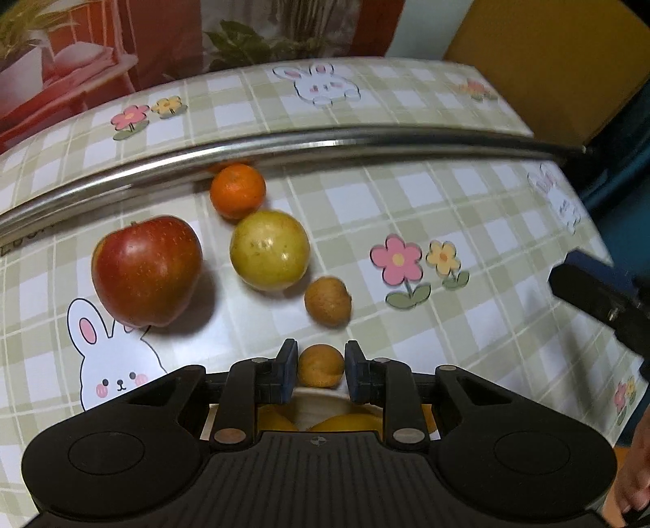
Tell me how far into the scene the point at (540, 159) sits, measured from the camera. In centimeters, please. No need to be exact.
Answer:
around 31 cm
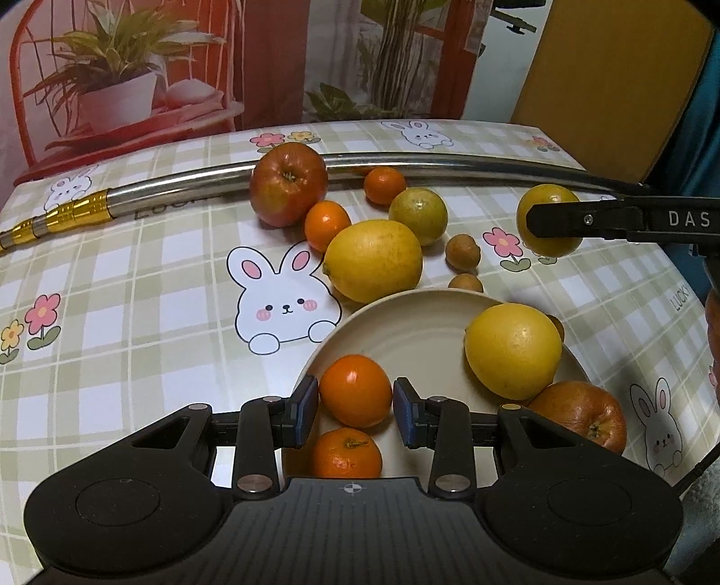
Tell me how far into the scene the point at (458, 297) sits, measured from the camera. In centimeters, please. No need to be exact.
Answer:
around 21 cm
